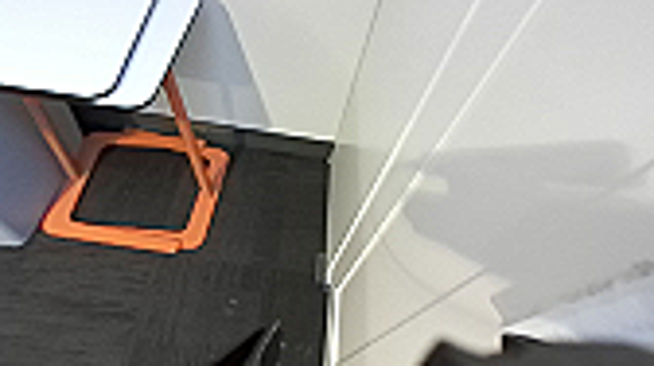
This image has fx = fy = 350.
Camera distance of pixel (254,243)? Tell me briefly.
Around 1177 millimetres.
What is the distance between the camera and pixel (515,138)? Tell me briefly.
Somewhere near 307 millimetres.
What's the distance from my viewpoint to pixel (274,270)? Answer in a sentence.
Its depth is about 1155 millimetres.
